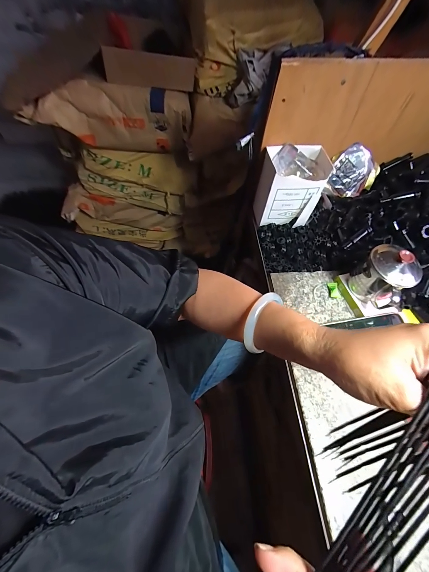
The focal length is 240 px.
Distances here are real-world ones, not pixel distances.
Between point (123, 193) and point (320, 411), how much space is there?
1103mm

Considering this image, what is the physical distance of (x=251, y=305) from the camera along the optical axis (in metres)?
0.255

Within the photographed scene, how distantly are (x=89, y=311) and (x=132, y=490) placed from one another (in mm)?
177

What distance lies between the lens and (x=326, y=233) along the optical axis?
1.770 feet

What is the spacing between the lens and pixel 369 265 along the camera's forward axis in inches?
16.49

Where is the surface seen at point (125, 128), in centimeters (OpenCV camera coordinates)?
(-30.4, -54.0, 81.9)

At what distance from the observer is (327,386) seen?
38.9cm

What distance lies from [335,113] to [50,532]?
0.658 m

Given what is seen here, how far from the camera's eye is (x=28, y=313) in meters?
0.168

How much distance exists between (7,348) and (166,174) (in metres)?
0.973

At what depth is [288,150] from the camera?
19.15 inches

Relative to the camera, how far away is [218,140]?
2.886ft

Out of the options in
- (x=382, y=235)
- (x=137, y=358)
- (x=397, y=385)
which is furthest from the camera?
(x=382, y=235)

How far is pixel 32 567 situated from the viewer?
0.494ft

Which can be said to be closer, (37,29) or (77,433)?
(77,433)

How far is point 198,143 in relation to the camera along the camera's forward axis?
0.892 metres

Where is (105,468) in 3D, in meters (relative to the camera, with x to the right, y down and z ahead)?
(-0.089, 0.148, 0.194)

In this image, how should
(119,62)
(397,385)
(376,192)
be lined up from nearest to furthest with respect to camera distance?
(397,385) < (376,192) < (119,62)

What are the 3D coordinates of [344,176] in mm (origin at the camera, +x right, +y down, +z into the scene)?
(293, -247, 541)

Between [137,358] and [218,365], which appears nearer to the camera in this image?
[137,358]

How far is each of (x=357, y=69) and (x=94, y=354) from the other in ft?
1.829

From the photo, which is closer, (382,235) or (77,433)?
(77,433)

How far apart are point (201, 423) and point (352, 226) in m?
0.489
